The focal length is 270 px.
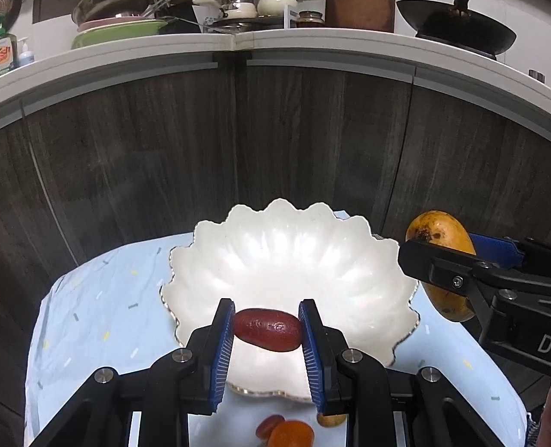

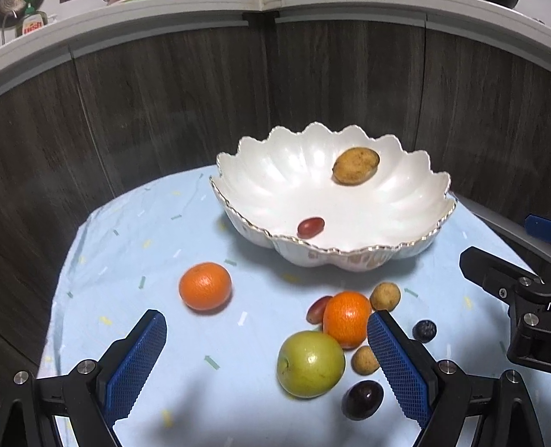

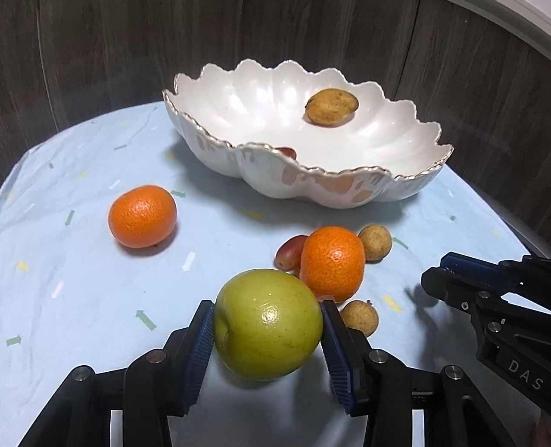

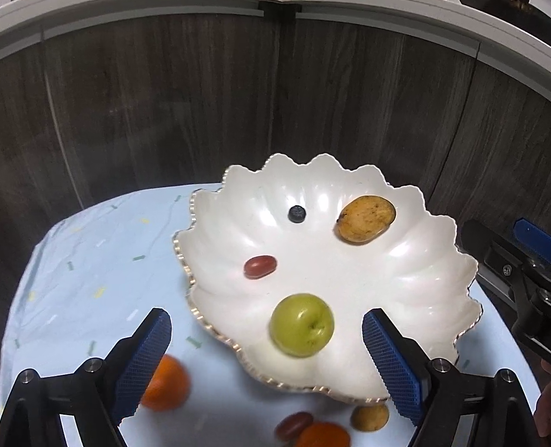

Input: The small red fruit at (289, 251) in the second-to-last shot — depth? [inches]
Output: I'd estimate 6.5 inches.
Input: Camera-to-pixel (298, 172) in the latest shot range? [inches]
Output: It's roughly 12.8 inches from the lens.
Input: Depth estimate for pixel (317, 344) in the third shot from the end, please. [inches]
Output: It's about 6.1 inches away.
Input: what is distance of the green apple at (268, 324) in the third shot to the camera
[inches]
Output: It's roughly 3.4 inches from the lens.
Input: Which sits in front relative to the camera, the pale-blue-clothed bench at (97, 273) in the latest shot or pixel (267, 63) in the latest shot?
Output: The closer one is the pale-blue-clothed bench at (97, 273) in the latest shot.
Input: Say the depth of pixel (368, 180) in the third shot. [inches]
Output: It's 5.7 inches away.
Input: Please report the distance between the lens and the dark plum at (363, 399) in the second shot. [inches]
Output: Somewhere near 5.5 inches.
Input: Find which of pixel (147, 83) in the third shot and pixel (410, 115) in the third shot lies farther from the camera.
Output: Pixel (147, 83) in the third shot is the farther one.
